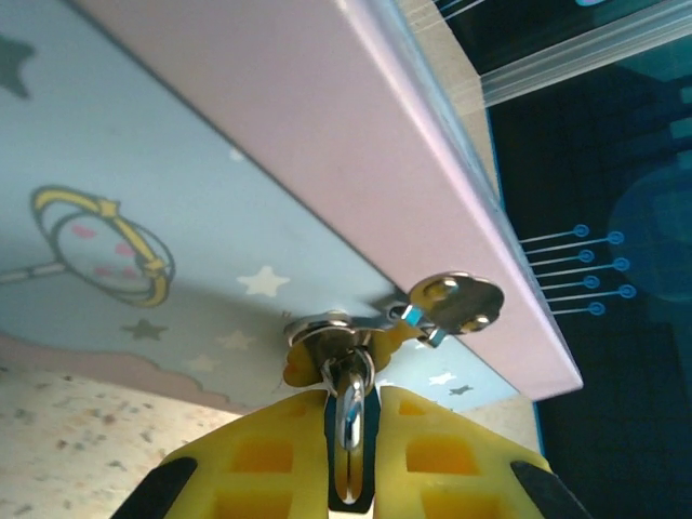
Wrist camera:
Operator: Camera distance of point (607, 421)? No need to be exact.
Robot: approx. 0.55 m
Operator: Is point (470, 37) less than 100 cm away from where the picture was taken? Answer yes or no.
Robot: yes
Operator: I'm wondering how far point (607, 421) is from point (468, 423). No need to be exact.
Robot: approx. 0.60 m
